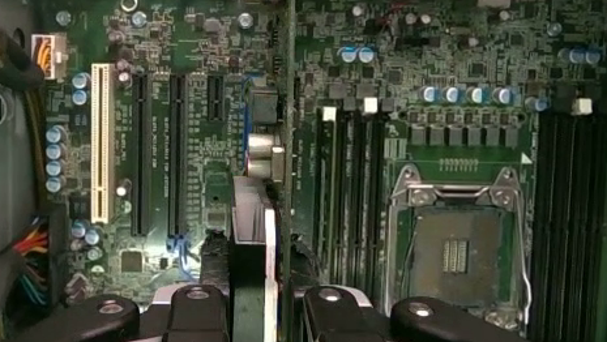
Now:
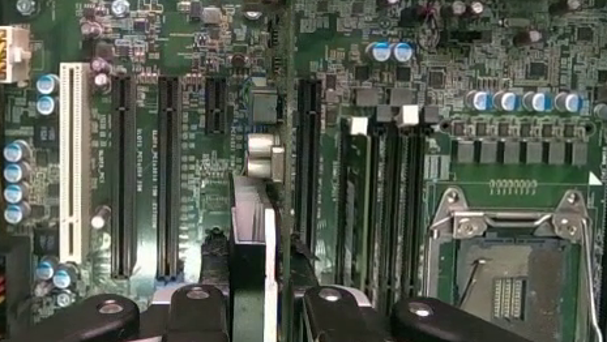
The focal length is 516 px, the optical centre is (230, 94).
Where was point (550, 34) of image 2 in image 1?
[487, 40]
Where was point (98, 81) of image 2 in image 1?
[121, 78]
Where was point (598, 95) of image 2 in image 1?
[528, 90]
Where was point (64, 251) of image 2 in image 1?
[94, 213]
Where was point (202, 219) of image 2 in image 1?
[205, 190]
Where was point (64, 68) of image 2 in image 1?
[95, 68]
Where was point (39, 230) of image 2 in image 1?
[74, 198]
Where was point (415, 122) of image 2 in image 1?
[374, 110]
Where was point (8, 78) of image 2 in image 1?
[52, 76]
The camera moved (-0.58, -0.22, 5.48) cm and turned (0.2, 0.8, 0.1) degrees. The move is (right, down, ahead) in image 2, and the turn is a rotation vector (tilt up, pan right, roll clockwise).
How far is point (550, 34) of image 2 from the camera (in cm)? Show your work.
In image 1: (487, 40)
Lens distortion: small
Without the rotation = (487, 40) rotated by (-0.2, -0.8, -0.1) degrees = (478, 42)
Parallax in x = 478 - 550 = -72 px
Pixels from centre = 478 - 230 = 248 px
Depth = (focal length * move right - pixels from centre * move ahead) / parallax = (516 * (-0.58) - 248 * 5.48) / (-72) = (-299.28 - 1359.04) / (-72) = -1658.32 / (-72) = 23.0 cm
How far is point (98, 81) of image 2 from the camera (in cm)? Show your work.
In image 1: (121, 78)
Lens distortion: small
Without the rotation = (121, 78) rotated by (-0.2, -0.8, -0.1) degrees = (113, 80)
Parallax in x = 113 - 98 = 15 px
Pixels from centre = 113 - 230 = -117 px
Depth = (focal length * move right - pixels from centre * move ahead) / parallax = (516 * (-0.58) - (-117) * 5.48) / 15 = (-299.28 - (-641.16)) / 15 = 341.88 / 15 = 22.8 cm
